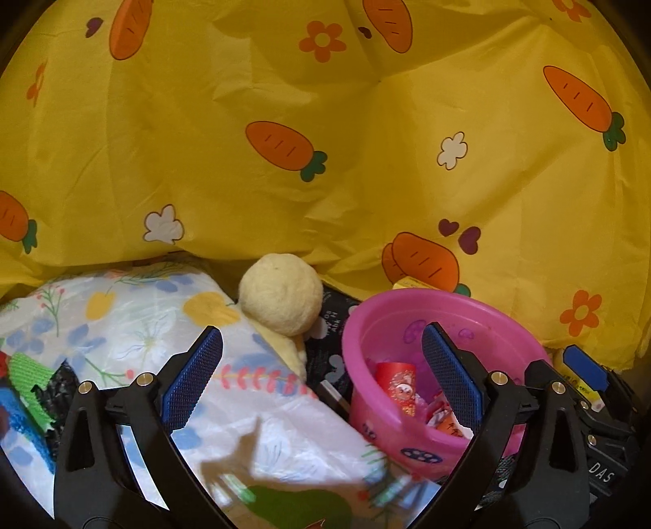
So in this shot, is the yellow carrot-print cloth at <466, 147> right or left of the cream plush ball? right
Moving the cream plush ball toward the red wrapper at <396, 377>: is that a move to the left or to the right in this view? right
Down or up in the picture: which way must the cream plush ball go to end up at the yellow carrot-print cloth at <466, 147>? up
Take the red wrapper as the reference point: in the frame, is the cream plush ball up or down from it? up
is a 30 cm opening between the fingers wide enough for the cream plush ball? True or false? true
